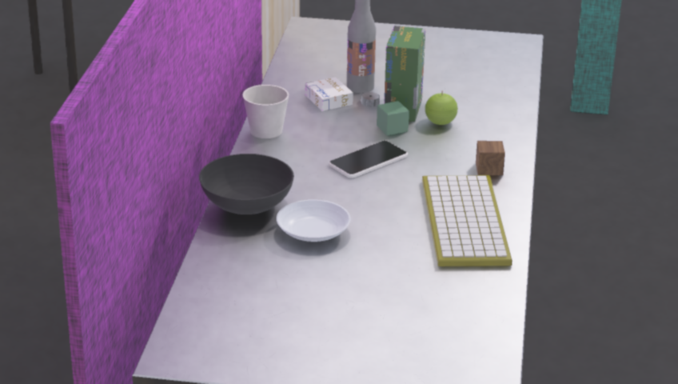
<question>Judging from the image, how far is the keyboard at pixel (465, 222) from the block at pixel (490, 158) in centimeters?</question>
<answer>21</answer>
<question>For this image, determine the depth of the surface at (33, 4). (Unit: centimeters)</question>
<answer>468</answer>
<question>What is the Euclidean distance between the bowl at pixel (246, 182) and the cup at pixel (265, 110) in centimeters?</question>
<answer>20</answer>
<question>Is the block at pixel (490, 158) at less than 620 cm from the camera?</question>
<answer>Yes</answer>
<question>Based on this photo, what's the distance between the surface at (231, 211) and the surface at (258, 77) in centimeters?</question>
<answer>93</answer>
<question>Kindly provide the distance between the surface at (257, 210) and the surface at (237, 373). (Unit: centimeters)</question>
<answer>45</answer>
